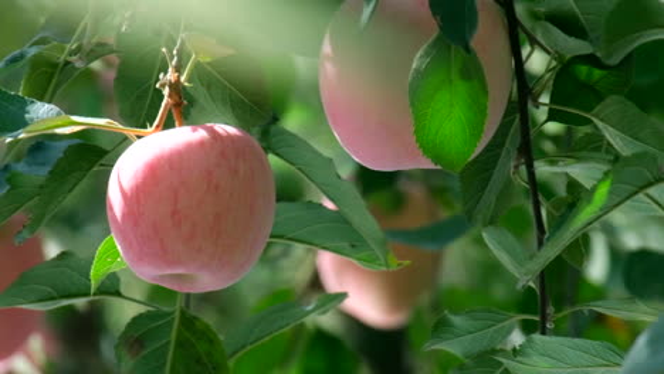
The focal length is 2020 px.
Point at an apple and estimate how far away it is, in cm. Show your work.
Position in the image: (192, 206)
Endpoints: (131, 268), (256, 142)
Apparent size = sqrt((256 - 131)^2 + (268 - 142)^2) = 177 px
True size ≈ 7.9 cm
Depth = focal length * true size / apparent size = 2020 * 7.9 / 177 = 90.2 cm
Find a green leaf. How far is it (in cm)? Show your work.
Position in the image: (331, 189)
Endpoints: (273, 126), (396, 264)
Apparent size = sqrt((396 - 273)^2 + (264 - 126)^2) = 185 px
True size ≈ 8.6 cm
Depth = focal length * true size / apparent size = 2020 * 8.6 / 185 = 93.9 cm
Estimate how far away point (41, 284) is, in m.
1.041
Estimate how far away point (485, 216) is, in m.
1.008
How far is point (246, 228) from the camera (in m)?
0.903
